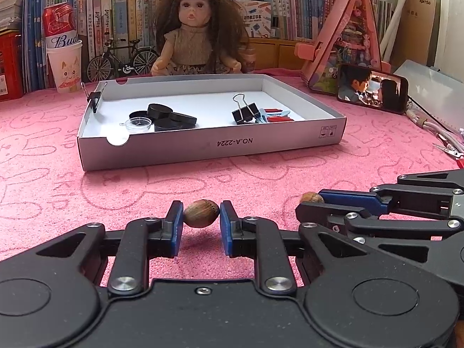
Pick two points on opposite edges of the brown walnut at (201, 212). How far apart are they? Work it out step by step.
Actual span ≈ 1.8 cm
Opposite edges: (201, 199), (201, 228)
Apparent span = 228 - 199 = 29 px
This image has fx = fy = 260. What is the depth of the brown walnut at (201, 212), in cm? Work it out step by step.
Distance from the camera = focal length * actual span / apparent span = 260 * 1.8 / 29 = 16.1 cm
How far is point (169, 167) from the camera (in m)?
0.246
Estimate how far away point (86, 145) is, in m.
0.220
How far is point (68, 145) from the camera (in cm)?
28.0
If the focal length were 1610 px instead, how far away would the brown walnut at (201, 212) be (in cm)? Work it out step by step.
Distance from the camera = focal length * actual span / apparent span = 1610 * 1.8 / 29 = 99.9 cm
